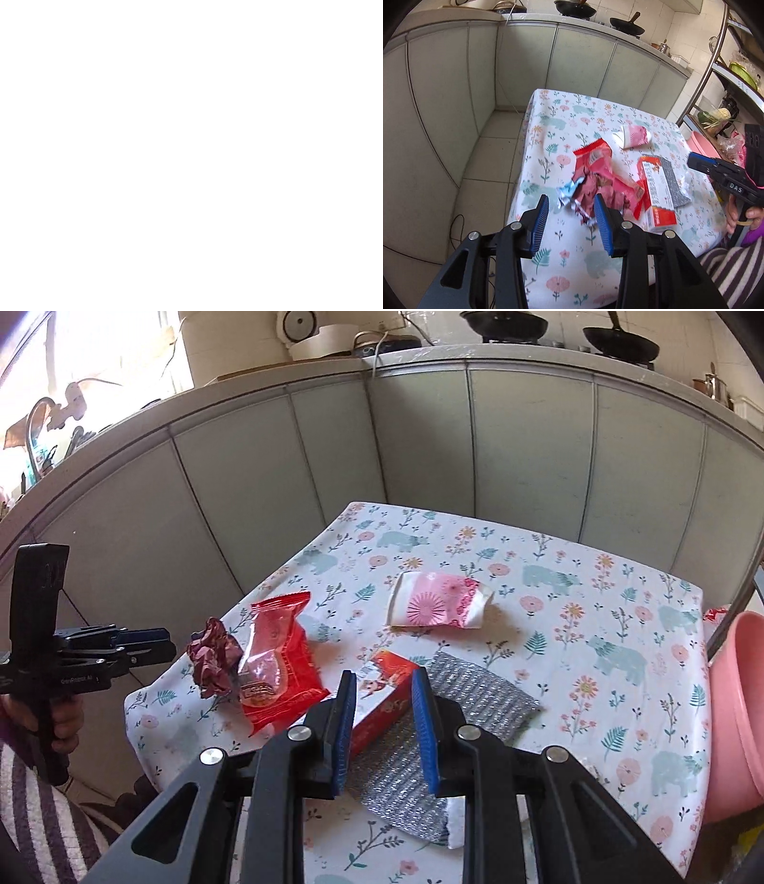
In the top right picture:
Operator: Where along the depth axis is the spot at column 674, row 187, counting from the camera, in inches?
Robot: The z-distance from the camera to the spot at column 674, row 187 is 9.8in.
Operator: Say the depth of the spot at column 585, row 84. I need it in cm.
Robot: The spot at column 585, row 84 has a depth from the camera of 95.7cm.
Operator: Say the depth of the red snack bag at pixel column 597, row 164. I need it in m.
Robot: The estimated depth of the red snack bag at pixel column 597, row 164 from the camera is 0.193m.
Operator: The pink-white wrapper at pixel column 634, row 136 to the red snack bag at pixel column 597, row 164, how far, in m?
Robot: Measured in 3D, the distance from the pink-white wrapper at pixel column 634, row 136 to the red snack bag at pixel column 597, row 164 is 0.148m.
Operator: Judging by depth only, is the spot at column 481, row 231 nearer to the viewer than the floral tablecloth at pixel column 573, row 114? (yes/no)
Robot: No.
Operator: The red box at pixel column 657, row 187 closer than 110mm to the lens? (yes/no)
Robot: No.
